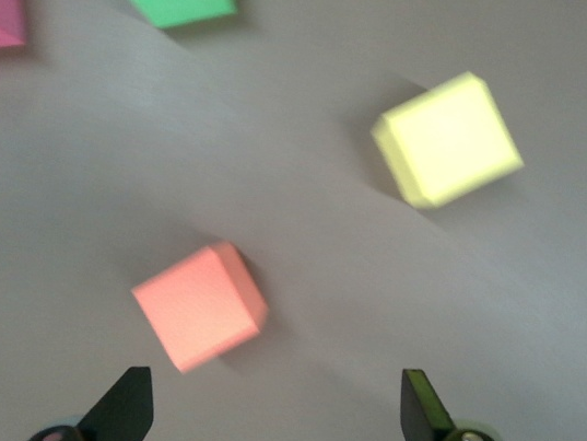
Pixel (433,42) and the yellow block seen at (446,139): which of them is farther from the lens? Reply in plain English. From the camera's viewpoint, the farther of pixel (433,42) and the yellow block seen at (446,139) is pixel (433,42).
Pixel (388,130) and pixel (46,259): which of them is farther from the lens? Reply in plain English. From the camera's viewpoint, the farther of pixel (388,130) and pixel (46,259) is pixel (46,259).
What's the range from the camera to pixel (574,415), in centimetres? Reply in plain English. Along the camera's viewing axis, pixel (574,415) is 32.1 cm out.
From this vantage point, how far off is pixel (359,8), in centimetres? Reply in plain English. Seen from the camera, pixel (359,8) lies at a depth of 32.6 cm.
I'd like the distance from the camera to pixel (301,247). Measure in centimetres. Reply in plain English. The z-distance from the camera to pixel (301,247) is 33.2 cm.
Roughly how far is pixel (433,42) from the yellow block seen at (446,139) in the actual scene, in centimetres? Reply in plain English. distance from pixel (433,42) to the yellow block seen at (446,139) is roughly 10.4 cm
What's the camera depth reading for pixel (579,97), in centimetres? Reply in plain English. The estimated depth of pixel (579,97) from the camera is 31.7 cm.
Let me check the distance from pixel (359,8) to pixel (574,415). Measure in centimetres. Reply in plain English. A string stretched from pixel (359,8) to pixel (574,415) would measure 35.8 cm.
